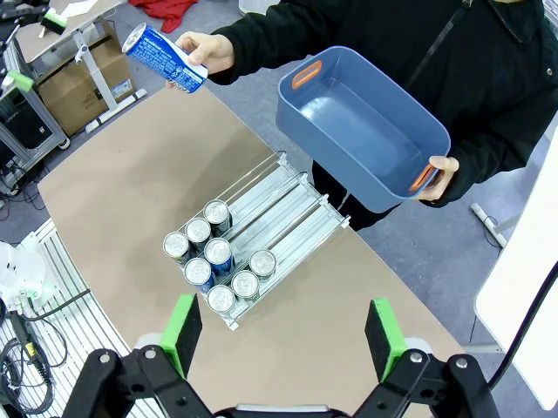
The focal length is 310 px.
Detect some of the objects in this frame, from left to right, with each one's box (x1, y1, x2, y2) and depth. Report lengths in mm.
1. cardboard box: [37, 27, 135, 136], 1491 mm
2. silver can: [163, 232, 192, 266], 594 mm
3. silver can: [185, 218, 211, 252], 608 mm
4. silver can: [203, 199, 232, 237], 626 mm
5. silver can: [207, 285, 236, 315], 551 mm
6. clear can rack: [214, 152, 349, 330], 766 mm
7. silver can: [231, 270, 260, 302], 564 mm
8. silver can: [249, 250, 276, 282], 582 mm

